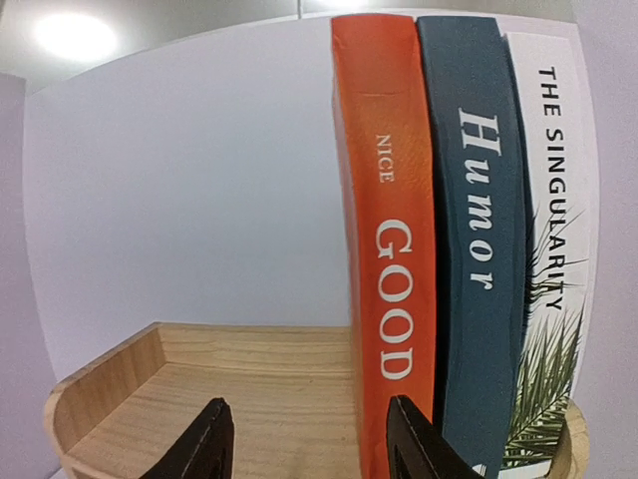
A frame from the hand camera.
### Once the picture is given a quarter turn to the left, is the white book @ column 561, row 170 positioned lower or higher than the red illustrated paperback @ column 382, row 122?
Higher.

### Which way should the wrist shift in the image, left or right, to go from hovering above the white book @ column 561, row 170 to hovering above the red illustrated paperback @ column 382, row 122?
Left.

